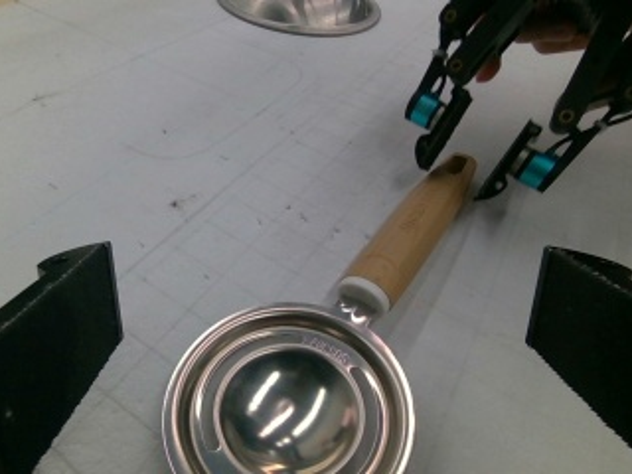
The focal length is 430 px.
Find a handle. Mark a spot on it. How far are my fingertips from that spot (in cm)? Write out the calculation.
Where the fingertips would meet: pixel (317, 265), depth ≈ 11.4 cm
Handle: pixel (392, 257), depth ≈ 16.2 cm
Ahead = object depth - fingertip depth = 16.2 - 11.4 = 4.8 cm
Right of the fingertips ≈ 3.2 cm
Down from the fingertips ≈ 0.0 cm
Straight-line distance = √(ahead² + right² + down²) = √(4.8² + 3.2² + 0.0²) = 5.8 cm
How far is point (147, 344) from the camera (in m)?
0.149
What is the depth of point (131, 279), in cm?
16.6
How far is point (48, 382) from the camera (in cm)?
6.7
